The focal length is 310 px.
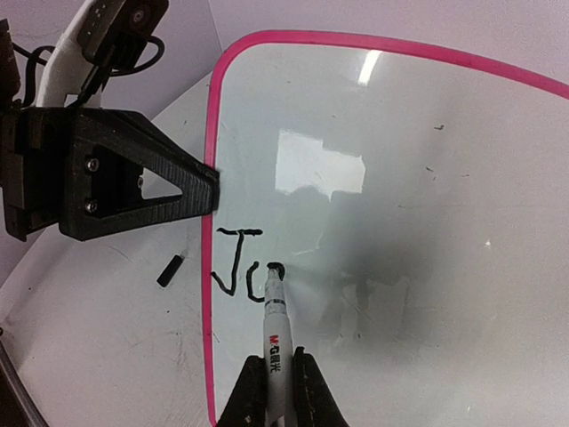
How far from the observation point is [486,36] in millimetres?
350

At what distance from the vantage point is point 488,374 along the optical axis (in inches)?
5.06

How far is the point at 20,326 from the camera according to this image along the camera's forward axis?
33.1 centimetres

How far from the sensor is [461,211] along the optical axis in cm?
11.1

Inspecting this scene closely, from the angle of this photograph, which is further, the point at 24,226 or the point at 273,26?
the point at 273,26

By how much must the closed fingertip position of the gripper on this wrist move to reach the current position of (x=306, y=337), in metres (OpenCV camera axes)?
(0.013, 0.013, 0.058)

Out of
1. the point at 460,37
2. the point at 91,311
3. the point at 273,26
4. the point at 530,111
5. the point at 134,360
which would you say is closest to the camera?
the point at 530,111

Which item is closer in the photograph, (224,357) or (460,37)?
(224,357)

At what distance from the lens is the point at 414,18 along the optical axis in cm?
40.5

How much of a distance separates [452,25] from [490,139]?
1.436ft

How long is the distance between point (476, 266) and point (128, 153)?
0.166 m

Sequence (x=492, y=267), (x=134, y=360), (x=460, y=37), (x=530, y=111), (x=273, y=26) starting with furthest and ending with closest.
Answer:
1. (x=273, y=26)
2. (x=460, y=37)
3. (x=134, y=360)
4. (x=492, y=267)
5. (x=530, y=111)

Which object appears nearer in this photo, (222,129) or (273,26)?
(222,129)

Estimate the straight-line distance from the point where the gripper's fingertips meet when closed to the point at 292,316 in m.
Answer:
0.056

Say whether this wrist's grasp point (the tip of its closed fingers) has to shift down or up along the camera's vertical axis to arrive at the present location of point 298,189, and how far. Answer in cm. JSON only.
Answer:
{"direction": "up", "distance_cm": 6.2}

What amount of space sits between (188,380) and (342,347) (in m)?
0.205

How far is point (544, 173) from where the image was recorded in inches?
3.71

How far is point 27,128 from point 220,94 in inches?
3.73

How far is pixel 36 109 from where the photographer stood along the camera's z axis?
105 mm

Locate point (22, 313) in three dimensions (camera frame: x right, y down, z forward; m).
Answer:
(-0.399, 0.154, 0.346)

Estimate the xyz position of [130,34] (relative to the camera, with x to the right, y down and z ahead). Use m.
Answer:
(-0.078, -0.095, 0.129)

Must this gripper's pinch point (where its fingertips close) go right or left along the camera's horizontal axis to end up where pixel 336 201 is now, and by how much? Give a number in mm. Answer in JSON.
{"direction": "right", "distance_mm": 22}

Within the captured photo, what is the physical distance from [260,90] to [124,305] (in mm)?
328

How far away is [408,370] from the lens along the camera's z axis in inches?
5.56

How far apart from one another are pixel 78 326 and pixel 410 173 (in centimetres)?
41.2

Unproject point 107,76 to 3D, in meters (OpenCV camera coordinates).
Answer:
(-0.101, -0.081, 0.149)

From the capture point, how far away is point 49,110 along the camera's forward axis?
0.108 m
